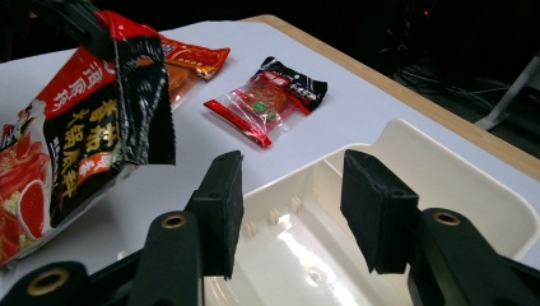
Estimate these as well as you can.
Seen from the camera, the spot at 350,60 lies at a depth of 537 mm.
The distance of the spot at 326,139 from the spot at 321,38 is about 1379 mm.
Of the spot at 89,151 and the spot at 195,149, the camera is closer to the spot at 89,151.
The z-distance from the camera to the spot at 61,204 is 185 mm.
